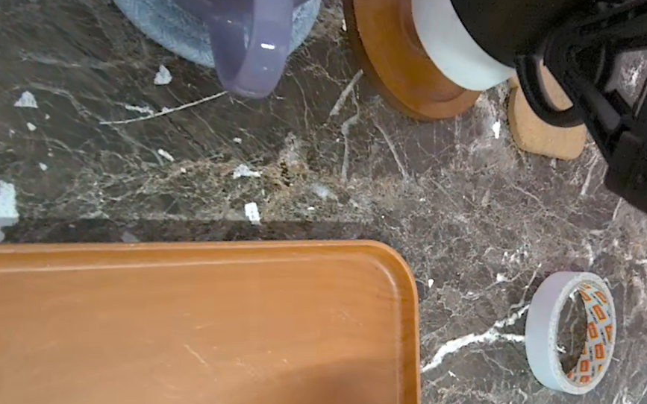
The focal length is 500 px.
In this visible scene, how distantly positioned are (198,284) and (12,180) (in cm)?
7.7

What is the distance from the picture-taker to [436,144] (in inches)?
13.00

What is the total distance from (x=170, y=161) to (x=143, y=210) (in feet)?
0.080

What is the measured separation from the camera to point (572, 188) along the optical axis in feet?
1.295

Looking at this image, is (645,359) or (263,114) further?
(645,359)

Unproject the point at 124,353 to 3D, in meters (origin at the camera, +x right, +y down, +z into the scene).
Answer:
(-0.084, 0.064, 0.237)

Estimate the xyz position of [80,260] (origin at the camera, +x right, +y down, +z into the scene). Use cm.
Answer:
(-9.6, 2.5, 23.3)

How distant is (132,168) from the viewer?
0.820 ft

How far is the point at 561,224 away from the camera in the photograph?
38.6 centimetres

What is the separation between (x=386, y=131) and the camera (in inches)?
12.34

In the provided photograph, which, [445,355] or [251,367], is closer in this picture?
[251,367]

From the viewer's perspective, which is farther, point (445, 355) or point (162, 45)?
point (445, 355)

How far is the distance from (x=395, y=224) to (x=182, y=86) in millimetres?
131

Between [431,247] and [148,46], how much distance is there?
0.181 meters

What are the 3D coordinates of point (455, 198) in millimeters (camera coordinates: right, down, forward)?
(90, -2, 334)

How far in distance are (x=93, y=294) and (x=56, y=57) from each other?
9.1cm

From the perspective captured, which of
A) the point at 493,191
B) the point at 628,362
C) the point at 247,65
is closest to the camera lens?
the point at 247,65

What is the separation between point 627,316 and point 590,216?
11.0 centimetres

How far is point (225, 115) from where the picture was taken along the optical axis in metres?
0.271

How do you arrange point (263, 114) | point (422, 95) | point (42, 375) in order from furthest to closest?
point (422, 95) → point (263, 114) → point (42, 375)

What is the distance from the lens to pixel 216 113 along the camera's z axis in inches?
10.58

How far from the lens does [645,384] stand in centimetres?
43.7

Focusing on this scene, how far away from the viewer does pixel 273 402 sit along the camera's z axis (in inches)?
10.34
